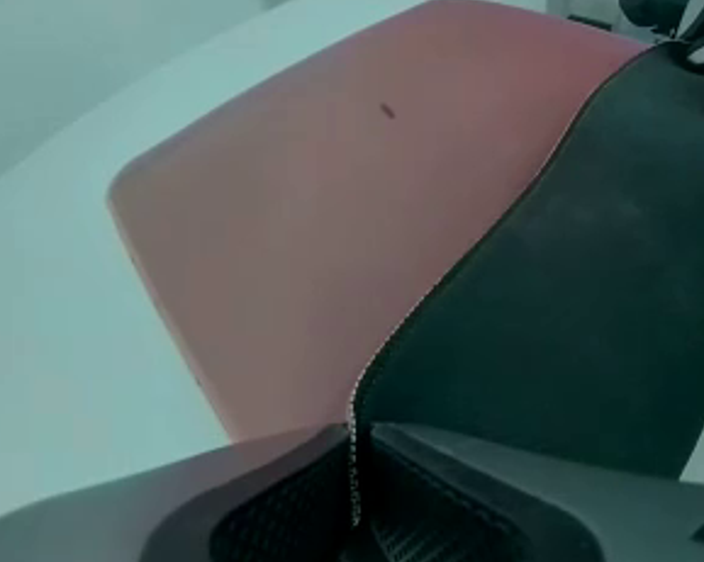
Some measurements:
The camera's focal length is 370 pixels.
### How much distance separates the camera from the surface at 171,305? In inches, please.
about 6.3 inches

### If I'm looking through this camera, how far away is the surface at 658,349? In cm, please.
about 11.8 centimetres

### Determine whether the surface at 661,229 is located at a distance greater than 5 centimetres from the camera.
yes

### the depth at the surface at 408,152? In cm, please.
about 18.9 centimetres

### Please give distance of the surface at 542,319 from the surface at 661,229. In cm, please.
about 7.5 centimetres

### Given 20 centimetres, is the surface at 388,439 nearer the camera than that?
yes

